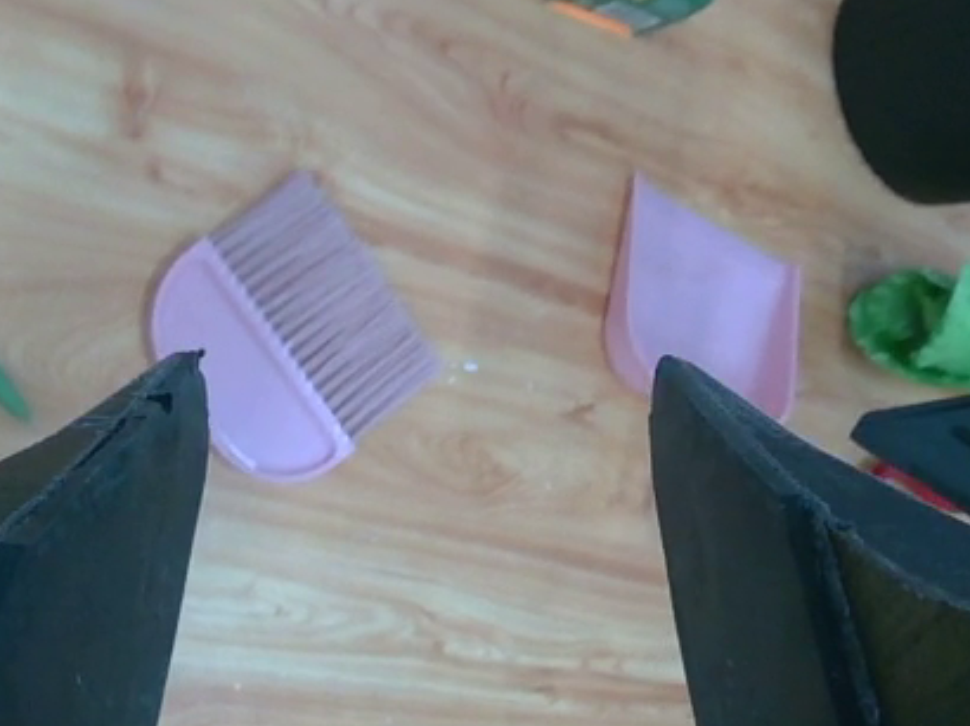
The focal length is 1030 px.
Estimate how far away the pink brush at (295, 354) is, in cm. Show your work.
True size ≈ 11.7 cm
Edge pixels: (210, 235), (356, 439)
Size in pixels = sqrt((356 - 210)^2 + (439 - 235)^2) = 251 px
Depth = focal length * true size / size in pixels = 1030 * 11.7 / 251 = 48.0 cm
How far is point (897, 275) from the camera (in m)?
0.676
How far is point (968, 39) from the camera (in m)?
0.639
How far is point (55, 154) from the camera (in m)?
0.433
